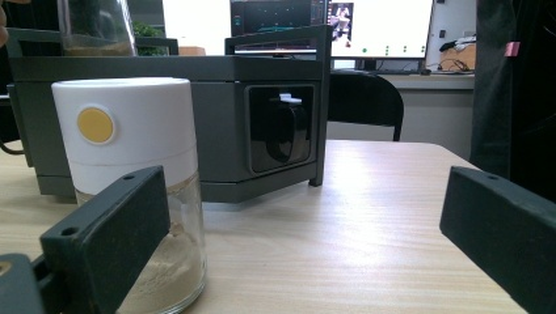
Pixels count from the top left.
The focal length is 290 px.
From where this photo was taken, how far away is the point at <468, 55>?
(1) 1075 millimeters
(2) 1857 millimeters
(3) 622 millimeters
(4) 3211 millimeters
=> (4) 3211 millimeters
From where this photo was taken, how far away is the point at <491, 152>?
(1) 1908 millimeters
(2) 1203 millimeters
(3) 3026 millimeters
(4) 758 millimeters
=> (2) 1203 millimeters
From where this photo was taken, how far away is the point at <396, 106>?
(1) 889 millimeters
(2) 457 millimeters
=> (1) 889 millimeters
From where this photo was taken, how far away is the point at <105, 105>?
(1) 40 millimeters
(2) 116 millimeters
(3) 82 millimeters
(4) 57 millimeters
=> (2) 116 millimeters
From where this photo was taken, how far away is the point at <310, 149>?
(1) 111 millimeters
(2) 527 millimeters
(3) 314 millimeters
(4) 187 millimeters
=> (3) 314 millimeters
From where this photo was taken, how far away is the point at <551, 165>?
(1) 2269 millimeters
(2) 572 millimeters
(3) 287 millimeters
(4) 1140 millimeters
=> (4) 1140 millimeters
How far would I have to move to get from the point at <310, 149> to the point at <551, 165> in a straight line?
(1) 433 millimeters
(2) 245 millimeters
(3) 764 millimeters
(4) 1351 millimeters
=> (4) 1351 millimeters
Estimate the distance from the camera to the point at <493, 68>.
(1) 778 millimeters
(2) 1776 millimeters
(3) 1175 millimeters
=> (3) 1175 millimeters
